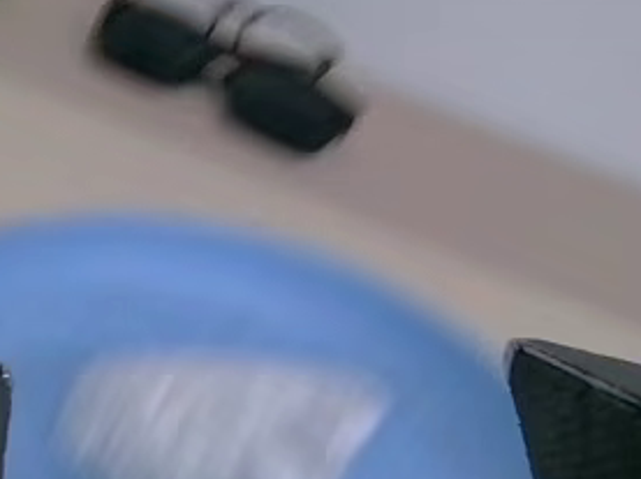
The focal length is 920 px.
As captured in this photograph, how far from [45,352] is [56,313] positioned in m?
0.015

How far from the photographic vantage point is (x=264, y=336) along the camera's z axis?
29.4 centimetres

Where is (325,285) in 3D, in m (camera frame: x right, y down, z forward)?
(0.001, 0.015, 0.302)

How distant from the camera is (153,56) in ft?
1.609

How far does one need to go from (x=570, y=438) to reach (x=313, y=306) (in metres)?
0.211

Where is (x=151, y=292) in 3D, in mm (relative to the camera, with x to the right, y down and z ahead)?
(-53, 17, 285)

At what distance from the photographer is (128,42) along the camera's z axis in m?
0.493

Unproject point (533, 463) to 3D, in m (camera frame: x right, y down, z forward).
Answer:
(0.023, 0.024, 0.102)

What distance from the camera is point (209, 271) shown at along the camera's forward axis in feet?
0.967

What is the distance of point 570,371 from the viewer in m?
0.092

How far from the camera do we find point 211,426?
0.249 meters

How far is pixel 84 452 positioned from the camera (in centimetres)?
22.5

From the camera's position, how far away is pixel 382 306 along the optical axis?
298 mm

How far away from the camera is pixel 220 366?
0.902 feet

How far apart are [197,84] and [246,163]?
0.078m
